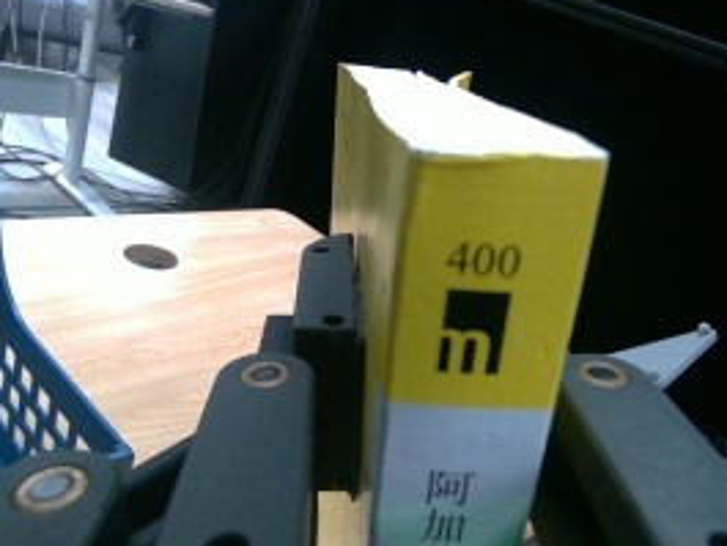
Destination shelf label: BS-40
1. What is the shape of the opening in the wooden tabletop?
The opening is round, appearing as an oval from this angle.
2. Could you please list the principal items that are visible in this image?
The visible items include a thick book, a dark gripper, a wood-grained tabletop, a blue basket, a pale metal frame and some cables.
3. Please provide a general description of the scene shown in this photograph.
A dark gripper holds a thick book upright, with its yellow and pale spine facing the camera. Behind it is a light wood-grained tabletop with a hole in it, and part of a blue perforated basket appears at the left edge. The background includes a dark area, a pale metal frame and some cables on the floor.
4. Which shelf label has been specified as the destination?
The specified destination shelf label is BS-40.
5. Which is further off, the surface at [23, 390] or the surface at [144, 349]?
The surface at [144, 349]
